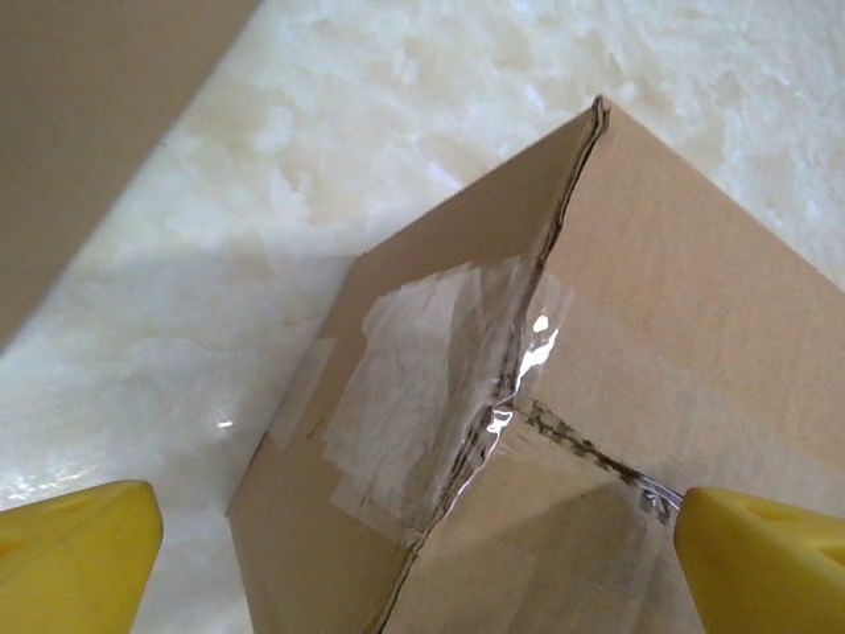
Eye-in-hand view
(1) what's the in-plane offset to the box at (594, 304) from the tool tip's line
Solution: Right: 3.2 cm, up: 3.3 cm
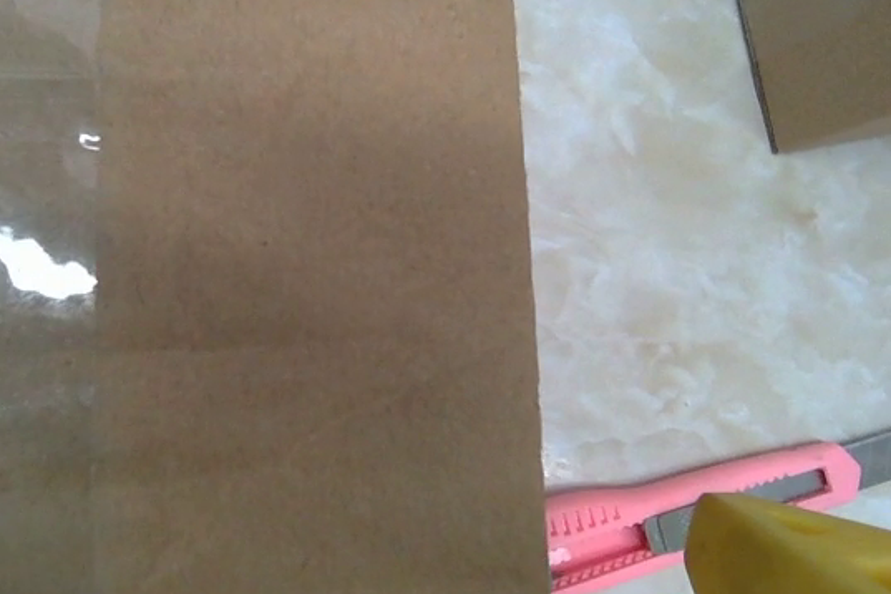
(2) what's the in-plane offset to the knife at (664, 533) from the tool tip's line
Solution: Right: 10.9 cm, down: 11.3 cm
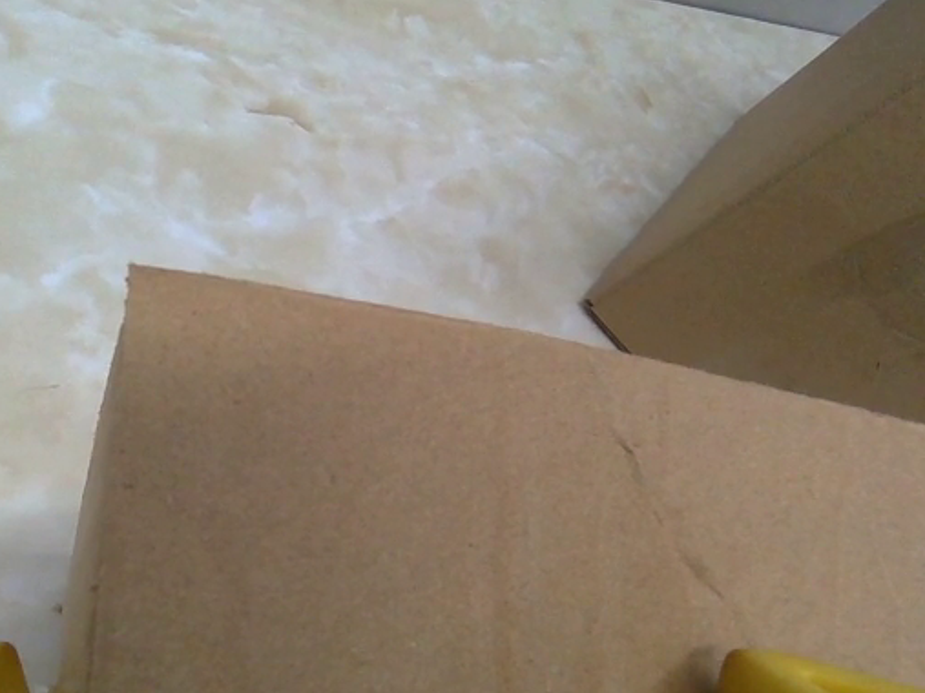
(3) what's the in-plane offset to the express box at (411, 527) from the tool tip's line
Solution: Right: 0.5 cm, up: 2.5 cm
